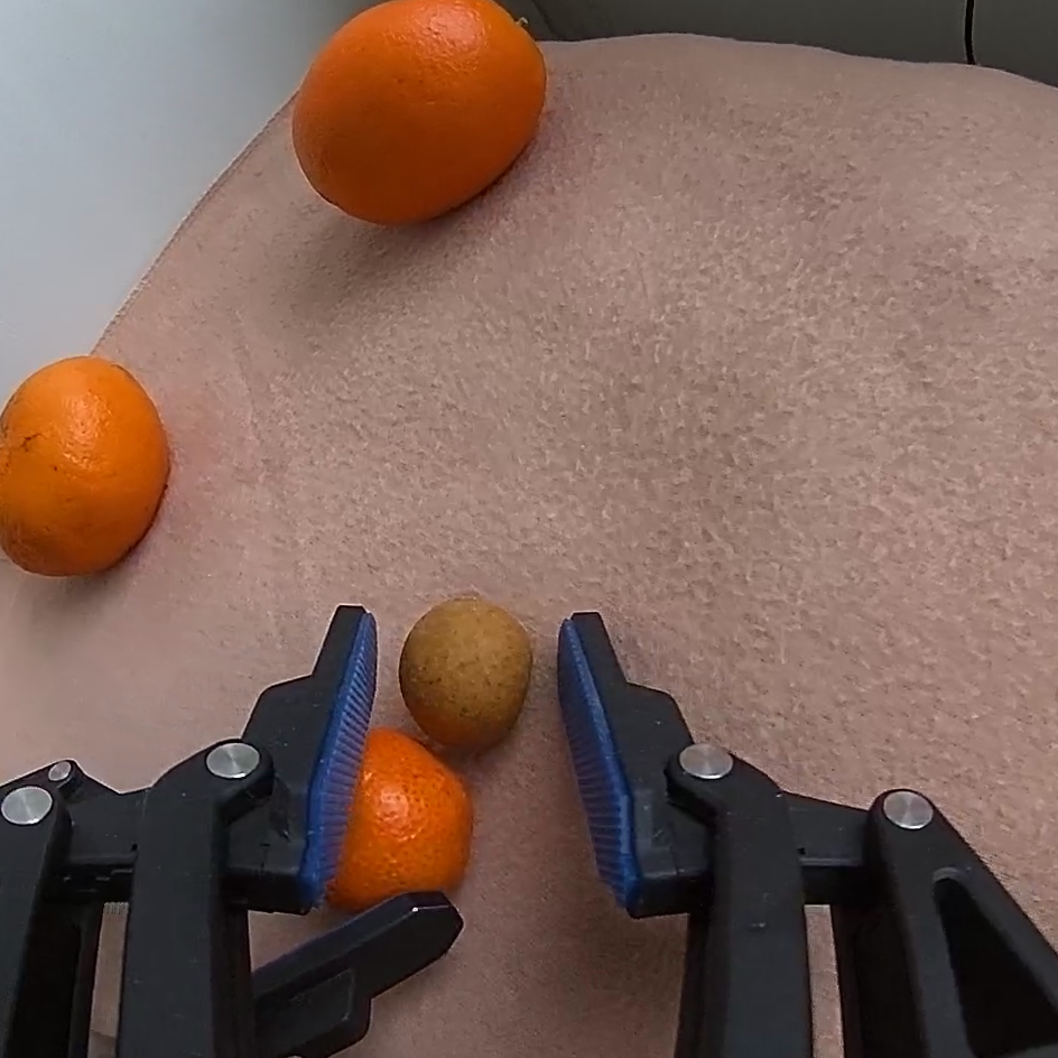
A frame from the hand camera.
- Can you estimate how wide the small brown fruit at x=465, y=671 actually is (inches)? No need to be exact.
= 1
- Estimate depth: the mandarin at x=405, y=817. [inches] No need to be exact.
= 4
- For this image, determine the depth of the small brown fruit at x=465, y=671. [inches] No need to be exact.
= 4
